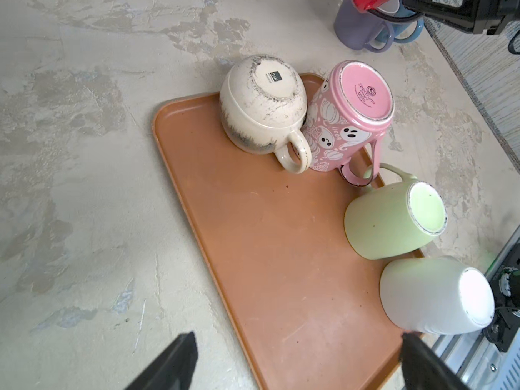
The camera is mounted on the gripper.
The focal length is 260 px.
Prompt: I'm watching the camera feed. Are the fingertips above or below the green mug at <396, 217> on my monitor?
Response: below

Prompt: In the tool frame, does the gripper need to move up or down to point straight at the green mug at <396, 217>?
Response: down

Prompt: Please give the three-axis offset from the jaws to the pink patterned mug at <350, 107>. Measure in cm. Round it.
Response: 6cm to the right, 3cm up and 20cm forward

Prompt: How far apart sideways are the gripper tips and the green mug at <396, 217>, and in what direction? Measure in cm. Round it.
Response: 11cm to the right

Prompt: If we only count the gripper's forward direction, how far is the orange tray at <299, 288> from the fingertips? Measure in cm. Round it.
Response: 15cm

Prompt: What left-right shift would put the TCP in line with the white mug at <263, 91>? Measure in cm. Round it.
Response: 3cm to the left

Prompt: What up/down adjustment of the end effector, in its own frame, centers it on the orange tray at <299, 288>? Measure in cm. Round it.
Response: 16cm down

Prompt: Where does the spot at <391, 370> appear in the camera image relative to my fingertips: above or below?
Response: below

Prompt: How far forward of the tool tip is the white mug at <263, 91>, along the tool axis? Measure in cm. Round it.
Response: 21cm

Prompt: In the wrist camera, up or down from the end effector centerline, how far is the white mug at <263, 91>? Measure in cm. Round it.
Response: 4cm up

